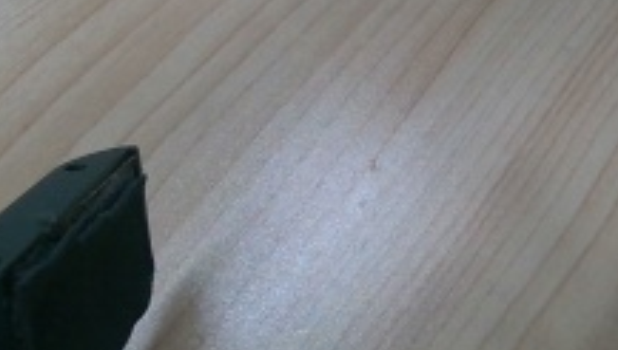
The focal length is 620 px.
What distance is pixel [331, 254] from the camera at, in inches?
4.7 in
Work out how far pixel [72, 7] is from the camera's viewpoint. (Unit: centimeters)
15.2 cm
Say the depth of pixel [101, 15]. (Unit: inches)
5.9 in
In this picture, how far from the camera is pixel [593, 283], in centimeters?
11.6 cm
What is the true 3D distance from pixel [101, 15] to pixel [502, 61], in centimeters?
9.5 cm
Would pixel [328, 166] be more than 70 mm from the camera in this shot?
yep
